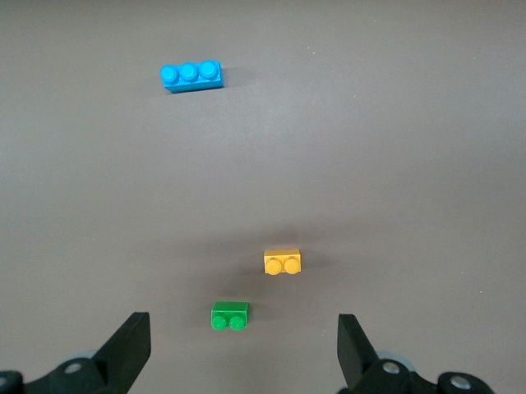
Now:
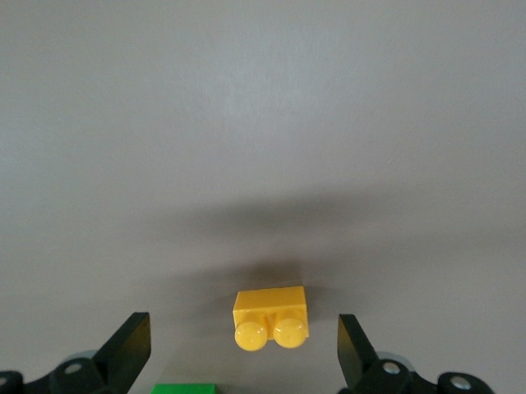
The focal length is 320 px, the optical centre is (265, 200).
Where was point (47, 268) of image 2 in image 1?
[164, 233]
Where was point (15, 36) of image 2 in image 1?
[166, 117]
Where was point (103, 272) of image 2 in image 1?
[194, 236]
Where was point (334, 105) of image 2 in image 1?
[317, 157]
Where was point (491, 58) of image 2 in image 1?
[390, 140]
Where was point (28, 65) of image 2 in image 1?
[170, 130]
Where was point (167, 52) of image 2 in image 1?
[239, 128]
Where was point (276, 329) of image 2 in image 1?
[286, 264]
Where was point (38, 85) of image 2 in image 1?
[173, 140]
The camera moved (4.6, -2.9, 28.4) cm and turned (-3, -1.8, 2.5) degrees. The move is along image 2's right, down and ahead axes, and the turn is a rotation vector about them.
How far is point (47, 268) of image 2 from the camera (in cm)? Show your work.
Same point in image 1: (164, 233)
Lens distortion: small
Corrected for the turn = (164, 233) rotated by (3, 1.8, -2.5) degrees = (177, 220)
Disparity in x = 177 - 47 = 130 px
Pixels from centre = 177 - 265 = -88 px
Depth = (focal length · move right - pixels from centre · move ahead) / disparity = (320 · 4.6 - (-88) · 28.4) / 130 = (1472 - (-2499.2)) / 130 = 3971.2 / 130 = 30.5 cm
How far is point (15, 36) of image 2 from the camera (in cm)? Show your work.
Same point in image 1: (166, 117)
Lens distortion: small
Corrected for the turn = (166, 117) rotated by (3, 1.8, -2.5) degrees = (172, 104)
Disparity in x = 172 - 15 = 157 px
Pixels from centre = 172 - 265 = -93 px
Depth = (focal length · move right - pixels from centre · move ahead) / disparity = (320 · 4.6 - (-93) · 28.4) / 157 = (1472 - (-2641.2)) / 157 = 4113.2 / 157 = 26.2 cm
